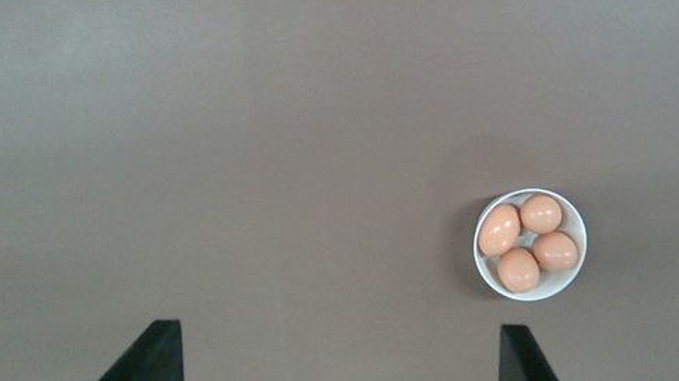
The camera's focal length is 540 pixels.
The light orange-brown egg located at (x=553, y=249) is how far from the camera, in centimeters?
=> 55.9
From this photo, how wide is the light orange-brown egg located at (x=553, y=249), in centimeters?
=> 4.2
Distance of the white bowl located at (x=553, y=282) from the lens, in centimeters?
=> 56.6
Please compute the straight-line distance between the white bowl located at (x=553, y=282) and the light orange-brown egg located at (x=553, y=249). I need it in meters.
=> 0.037
